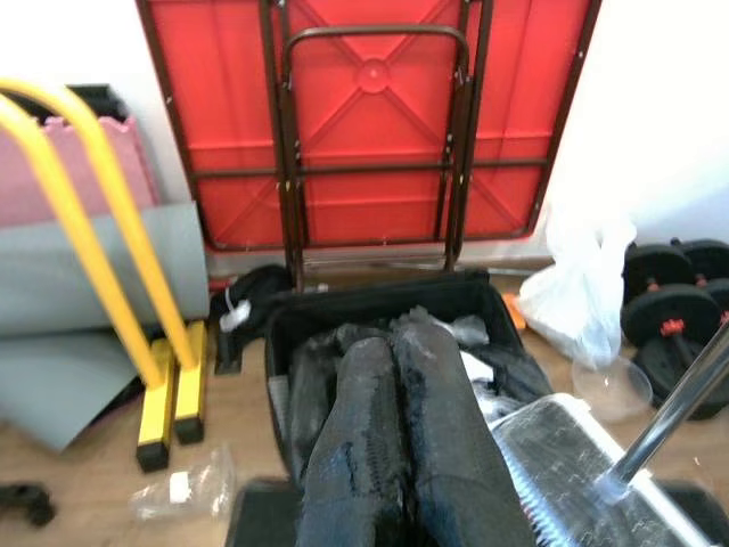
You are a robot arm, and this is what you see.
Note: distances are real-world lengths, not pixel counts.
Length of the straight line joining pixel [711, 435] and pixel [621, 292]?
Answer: 36.1 cm.
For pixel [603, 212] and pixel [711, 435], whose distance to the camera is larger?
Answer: Pixel [603, 212].
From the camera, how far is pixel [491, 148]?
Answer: 106.6 cm.
